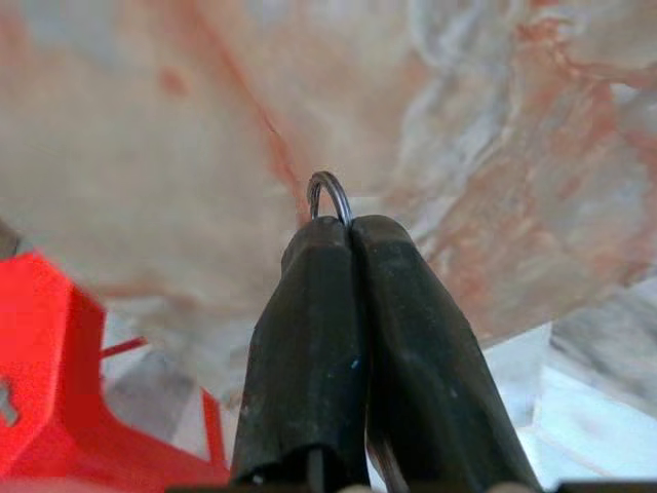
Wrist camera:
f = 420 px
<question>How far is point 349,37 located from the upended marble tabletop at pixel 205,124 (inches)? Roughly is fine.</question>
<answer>Best guess: 3in.</answer>
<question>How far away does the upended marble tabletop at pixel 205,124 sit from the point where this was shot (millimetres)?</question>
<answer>Around 207mm.</answer>
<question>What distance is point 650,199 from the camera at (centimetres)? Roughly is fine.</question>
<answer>Somewhere near 41cm.</answer>
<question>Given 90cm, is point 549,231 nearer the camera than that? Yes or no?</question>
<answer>yes</answer>
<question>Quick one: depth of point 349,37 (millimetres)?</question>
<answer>Around 204mm.</answer>
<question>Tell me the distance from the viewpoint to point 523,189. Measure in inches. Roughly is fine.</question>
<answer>Estimated at 13in.</answer>
